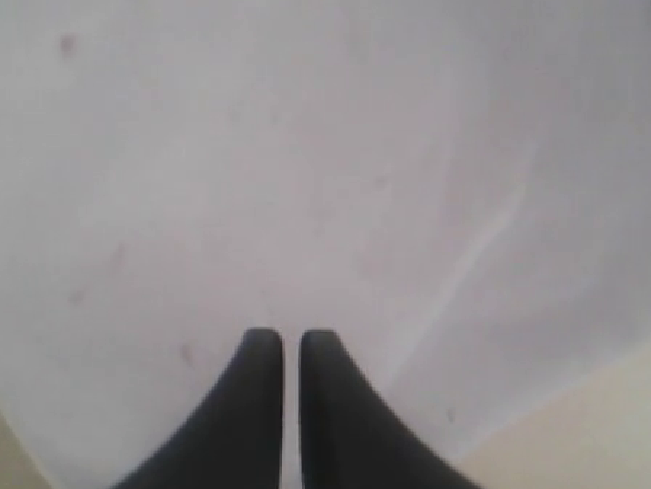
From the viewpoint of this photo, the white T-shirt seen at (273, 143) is 177 mm away.
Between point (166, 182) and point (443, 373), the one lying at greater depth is point (443, 373).
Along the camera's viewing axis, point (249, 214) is 179 mm out.
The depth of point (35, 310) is 162 mm.
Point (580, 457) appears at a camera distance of 265 mm.
